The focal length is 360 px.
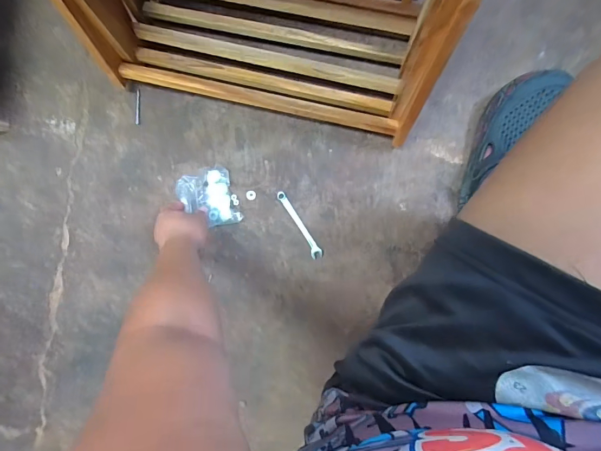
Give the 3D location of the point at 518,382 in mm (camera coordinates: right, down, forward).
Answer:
(134, 97, 221)

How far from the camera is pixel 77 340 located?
0.739m

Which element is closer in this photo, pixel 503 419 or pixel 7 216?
pixel 503 419

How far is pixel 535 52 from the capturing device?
623 mm

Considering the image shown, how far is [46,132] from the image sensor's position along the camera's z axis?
0.722m

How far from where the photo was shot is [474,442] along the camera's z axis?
0.157 metres

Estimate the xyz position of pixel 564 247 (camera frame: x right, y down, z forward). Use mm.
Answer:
(149, 13, 204)

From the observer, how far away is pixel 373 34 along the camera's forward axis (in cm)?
63.9

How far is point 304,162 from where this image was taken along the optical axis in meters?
0.678

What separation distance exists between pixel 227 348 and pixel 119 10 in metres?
0.627

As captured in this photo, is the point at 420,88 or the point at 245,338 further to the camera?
the point at 245,338

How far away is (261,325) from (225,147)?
1.151 feet

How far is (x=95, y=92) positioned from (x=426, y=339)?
0.739 meters

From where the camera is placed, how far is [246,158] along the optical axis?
0.687m

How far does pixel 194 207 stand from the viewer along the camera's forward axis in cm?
67.4

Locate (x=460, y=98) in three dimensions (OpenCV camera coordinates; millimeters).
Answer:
(286, -227, 646)

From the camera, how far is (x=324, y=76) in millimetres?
612

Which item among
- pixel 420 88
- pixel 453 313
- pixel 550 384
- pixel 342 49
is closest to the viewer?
pixel 550 384

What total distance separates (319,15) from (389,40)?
13.4cm

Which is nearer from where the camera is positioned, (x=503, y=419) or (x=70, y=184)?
(x=503, y=419)

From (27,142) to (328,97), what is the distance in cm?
60.9

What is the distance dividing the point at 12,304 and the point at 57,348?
13.5 centimetres

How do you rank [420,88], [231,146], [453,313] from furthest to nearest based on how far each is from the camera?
[231,146] > [420,88] > [453,313]
